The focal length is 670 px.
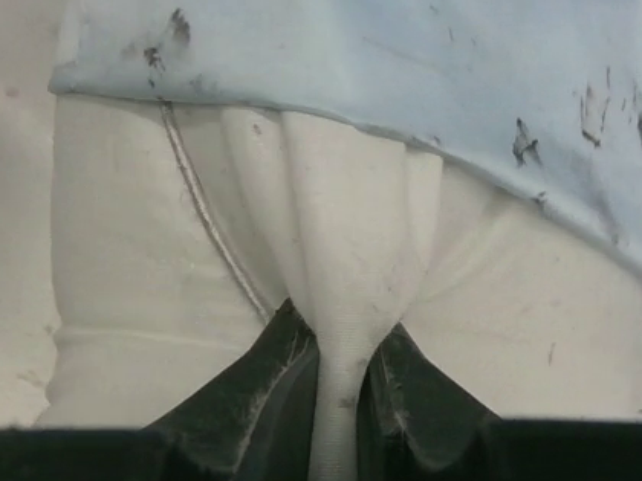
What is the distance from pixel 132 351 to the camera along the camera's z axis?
0.165 m

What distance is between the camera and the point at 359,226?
13.9 cm

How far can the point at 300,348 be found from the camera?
0.111m

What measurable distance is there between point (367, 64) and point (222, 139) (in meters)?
0.043

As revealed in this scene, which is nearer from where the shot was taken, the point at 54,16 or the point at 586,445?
the point at 586,445

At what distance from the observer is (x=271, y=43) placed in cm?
16.7

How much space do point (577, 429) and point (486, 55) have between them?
169 millimetres

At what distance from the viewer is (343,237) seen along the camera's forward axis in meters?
0.136

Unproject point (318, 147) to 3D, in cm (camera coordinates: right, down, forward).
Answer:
(0.0, -2.1, 15.2)

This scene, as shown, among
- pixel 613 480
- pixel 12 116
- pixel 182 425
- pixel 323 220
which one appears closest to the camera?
pixel 613 480

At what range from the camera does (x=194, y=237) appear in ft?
0.526

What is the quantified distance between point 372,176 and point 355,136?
0.042ft

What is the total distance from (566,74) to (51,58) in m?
0.314

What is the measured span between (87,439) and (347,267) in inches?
3.86

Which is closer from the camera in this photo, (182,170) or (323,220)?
(323,220)

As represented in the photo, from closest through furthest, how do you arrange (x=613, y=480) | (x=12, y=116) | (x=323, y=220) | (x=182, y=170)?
1. (x=613, y=480)
2. (x=323, y=220)
3. (x=182, y=170)
4. (x=12, y=116)

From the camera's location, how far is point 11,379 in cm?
35.5

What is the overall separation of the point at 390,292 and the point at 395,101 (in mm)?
60

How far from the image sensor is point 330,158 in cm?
15.1

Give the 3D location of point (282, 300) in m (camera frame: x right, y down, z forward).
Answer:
(-0.008, 0.013, 0.145)

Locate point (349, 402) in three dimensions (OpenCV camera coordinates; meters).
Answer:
(0.005, 0.027, 0.112)

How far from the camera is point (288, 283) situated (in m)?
0.136

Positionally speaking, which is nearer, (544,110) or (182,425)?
(182,425)
